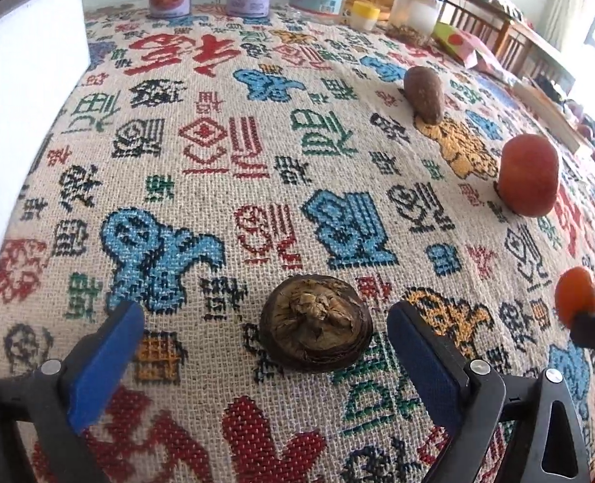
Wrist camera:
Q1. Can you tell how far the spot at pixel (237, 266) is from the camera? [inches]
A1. 5.2

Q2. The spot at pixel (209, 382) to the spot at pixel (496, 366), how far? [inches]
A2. 5.7

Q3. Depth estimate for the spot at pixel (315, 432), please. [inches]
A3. 3.9

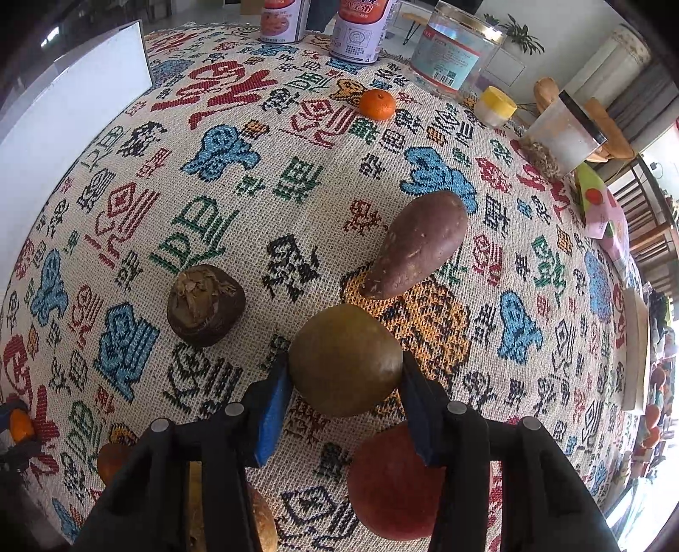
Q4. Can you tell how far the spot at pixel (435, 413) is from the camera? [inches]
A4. 2.8

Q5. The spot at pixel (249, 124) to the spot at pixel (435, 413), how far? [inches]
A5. 8.8

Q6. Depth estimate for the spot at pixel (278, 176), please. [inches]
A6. 6.3

